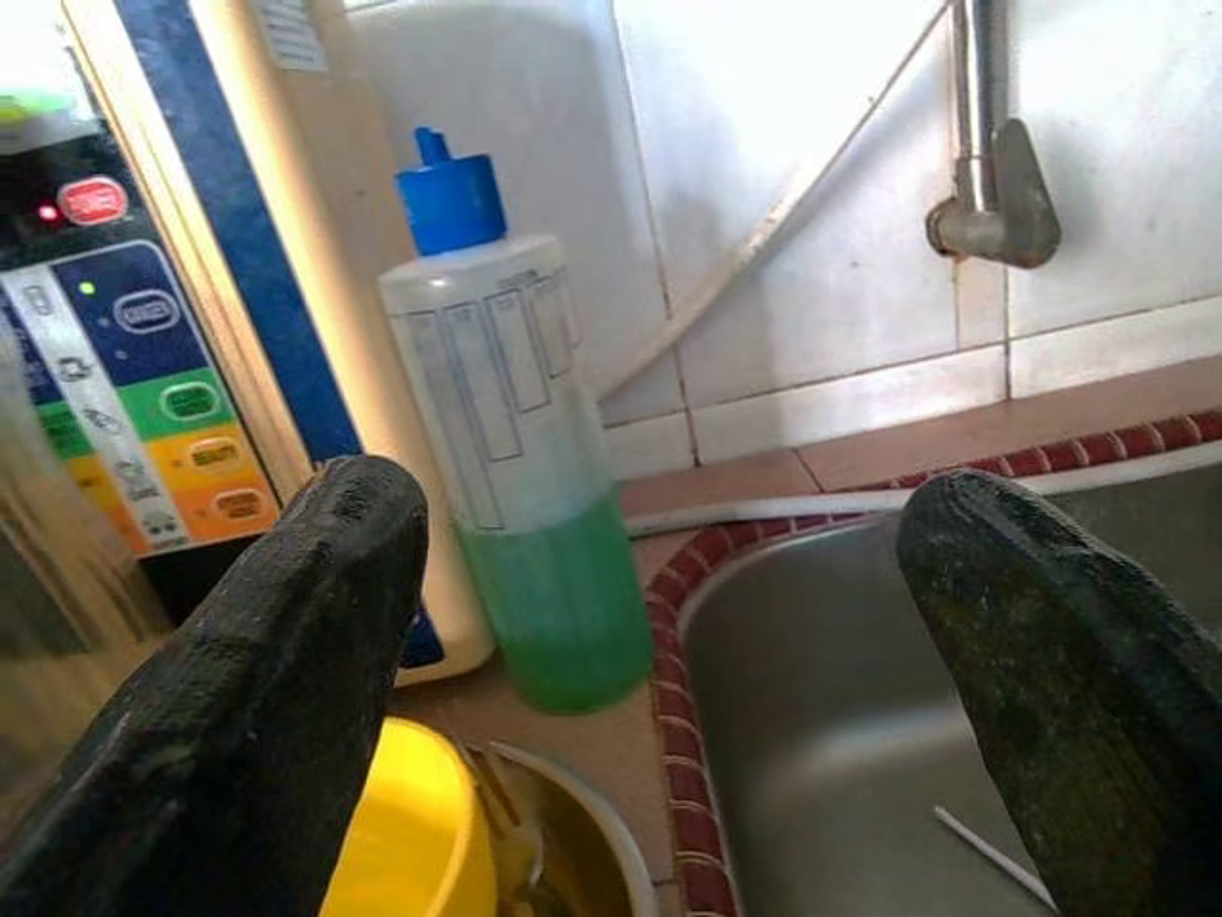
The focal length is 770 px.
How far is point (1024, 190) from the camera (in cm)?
35.1
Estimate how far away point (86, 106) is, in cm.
21.3
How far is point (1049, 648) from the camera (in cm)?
7.4
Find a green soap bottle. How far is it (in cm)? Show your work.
Pixel: (527, 480)
Edges: (440, 135), (572, 710)
Span in pixels = √((572 − 440)² + (710 − 135)²) = 590 px
True span ≈ 21.0 cm
Distance from the camera = focal length × true span ÷ span in pixels = 770 × 21.0 ÷ 590 = 27.4 cm
